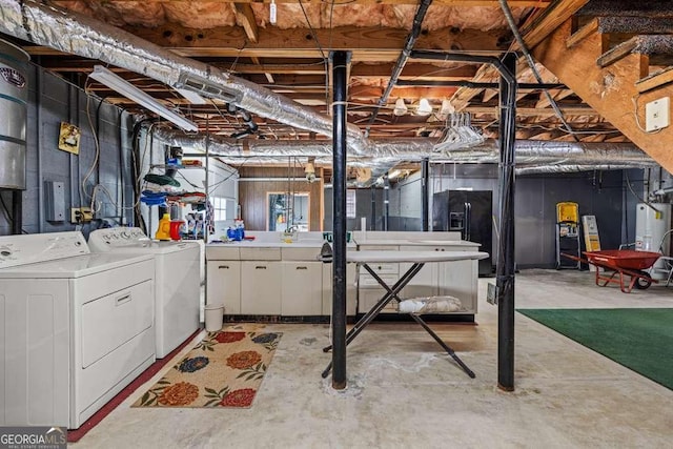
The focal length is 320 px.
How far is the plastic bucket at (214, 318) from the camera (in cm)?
330.5
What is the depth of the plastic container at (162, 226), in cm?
333.2
